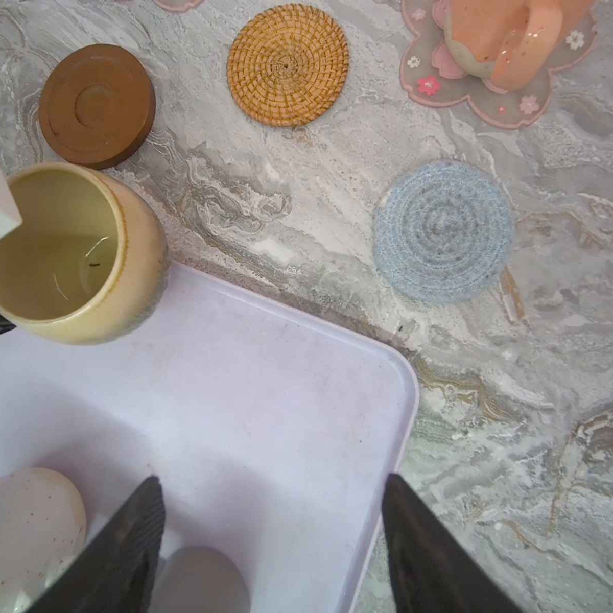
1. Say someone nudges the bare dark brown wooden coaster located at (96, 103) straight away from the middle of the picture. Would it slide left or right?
left
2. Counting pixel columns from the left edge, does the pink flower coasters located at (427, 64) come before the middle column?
no
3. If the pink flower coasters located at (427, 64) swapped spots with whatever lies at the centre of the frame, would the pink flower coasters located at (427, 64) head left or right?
left
